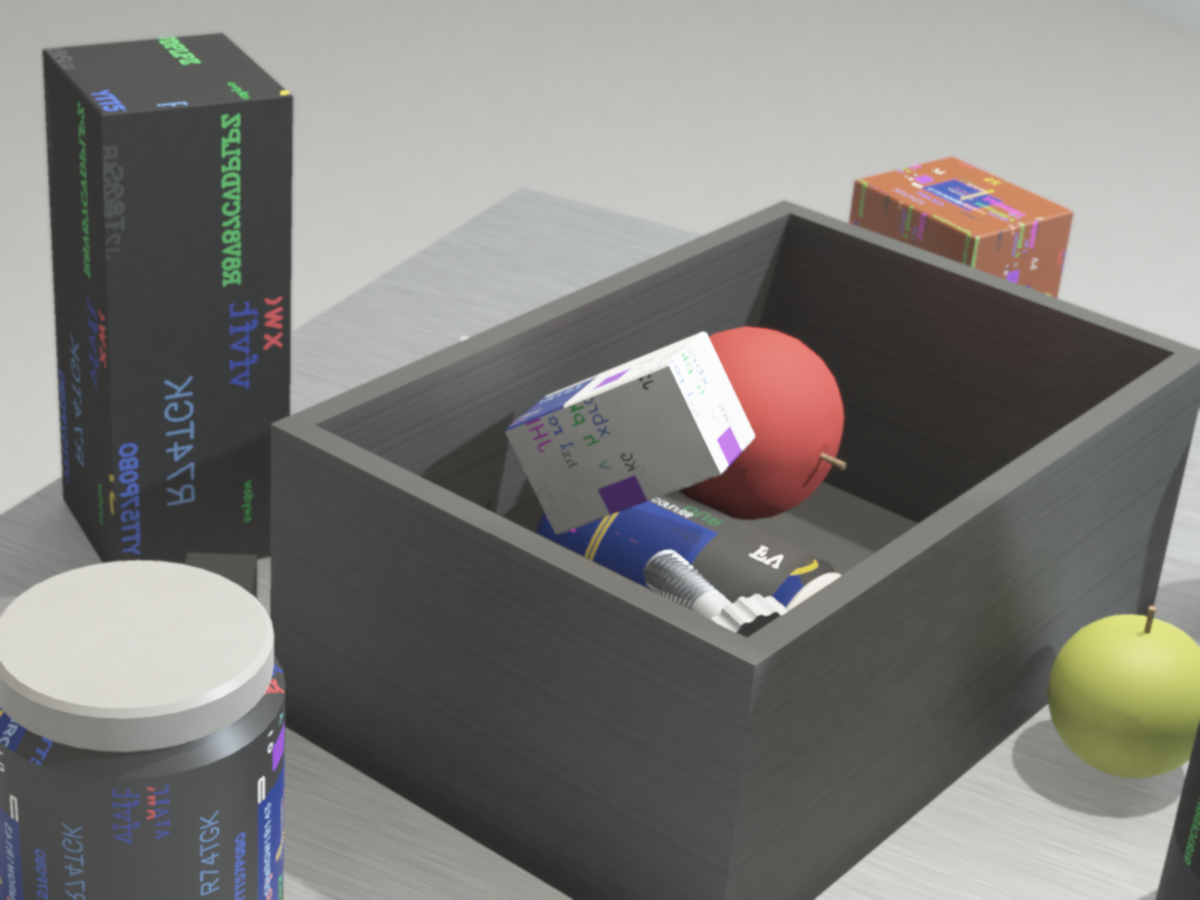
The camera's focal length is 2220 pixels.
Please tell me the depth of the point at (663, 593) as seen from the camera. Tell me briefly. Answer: About 31.0 inches.
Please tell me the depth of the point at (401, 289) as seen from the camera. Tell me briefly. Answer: About 44.5 inches.
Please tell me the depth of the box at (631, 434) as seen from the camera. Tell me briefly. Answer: About 30.6 inches.
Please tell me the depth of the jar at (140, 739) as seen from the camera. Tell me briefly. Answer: About 24.2 inches.
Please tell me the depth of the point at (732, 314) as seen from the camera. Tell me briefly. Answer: About 36.8 inches.
